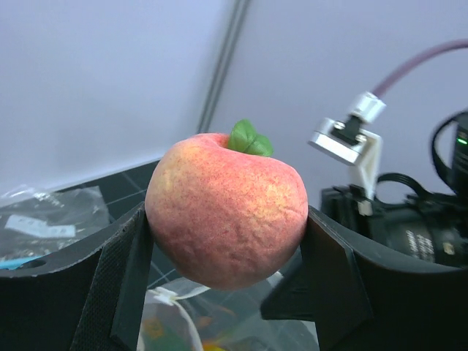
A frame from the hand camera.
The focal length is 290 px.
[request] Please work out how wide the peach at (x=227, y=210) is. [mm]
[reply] It's about 67 mm across.
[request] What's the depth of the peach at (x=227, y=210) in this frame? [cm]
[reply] 10.5 cm.
